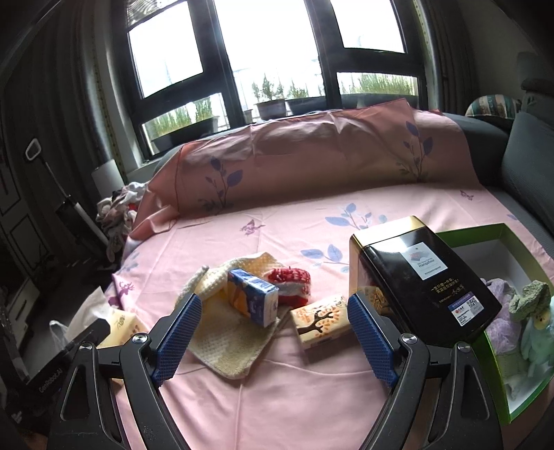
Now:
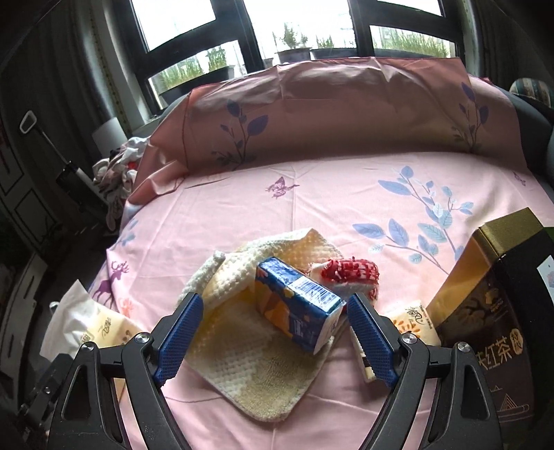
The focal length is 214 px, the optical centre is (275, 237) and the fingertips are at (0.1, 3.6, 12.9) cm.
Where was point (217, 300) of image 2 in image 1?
[204, 296]
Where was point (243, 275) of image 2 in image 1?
[220, 279]
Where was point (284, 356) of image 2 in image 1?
[246, 332]
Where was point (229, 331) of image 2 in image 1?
[211, 320]
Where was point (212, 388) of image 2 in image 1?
[198, 361]
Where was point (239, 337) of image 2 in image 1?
[217, 323]
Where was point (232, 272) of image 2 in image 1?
[213, 278]
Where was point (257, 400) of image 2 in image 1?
[229, 364]
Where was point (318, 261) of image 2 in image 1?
[268, 271]
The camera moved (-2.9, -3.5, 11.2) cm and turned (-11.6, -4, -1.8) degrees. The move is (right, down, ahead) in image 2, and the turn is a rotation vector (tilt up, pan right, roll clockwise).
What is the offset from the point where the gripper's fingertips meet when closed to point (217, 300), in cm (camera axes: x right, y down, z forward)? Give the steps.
Same point in image 1: (204, 296)
Lens distortion: small
Corrected for the turn = (204, 296) rotated by (11.6, 4, 1.8) degrees = (221, 249)
Shift in y = 249 - 300 = -51 px
Pixels from centre = 249 - 237 = 12 px
Depth = (focal length · move down - pixels from centre · move ahead) / shift = (214 · (-3.5) - 12 · 11.2) / (-51) = (-749 - 134.4) / (-51) = -883.4 / (-51) = 17.3 cm
Right of the camera ≈ -5.0 cm
Down from the camera ≈ 5.4 cm
From the fingertips = (right, down, depth) - fingertips = (-5.0, 5.4, 17.3) - (0.1, 3.6, 12.9) = (-5.1, 1.8, 4.4) cm
If I closed now, would that point be between the fingertips? no
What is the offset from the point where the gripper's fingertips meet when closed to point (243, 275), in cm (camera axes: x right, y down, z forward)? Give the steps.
Same point in image 1: (220, 279)
Lens distortion: small
Corrected for the turn = (220, 279) rotated by (11.6, 4, 1.8) degrees = (236, 233)
Shift in y = 233 - 275 = -42 px
Pixels from centre = 233 - 237 = -4 px
Depth = (focal length · move down - pixels from centre · move ahead) / shift = (214 · (-3.5) - (-4) · 11.2) / (-42) = (-749 - (-44.8)) / (-42) = -704.2 / (-42) = 16.8 cm
Right of the camera = (x - centre x) · depth / focal length = (243 - 275) · 16.8 / 214 = -2.5 cm
Down from the camera = (y - centre y) · depth / focal length = (275 - 237) · 16.8 / 214 = 3.0 cm
From the fingertips = (right, down, depth) - fingertips = (-2.5, 3.0, 16.8) - (0.1, 3.6, 12.9) = (-2.6, -0.6, 3.9) cm
If I closed now, would that point be between the fingertips? no
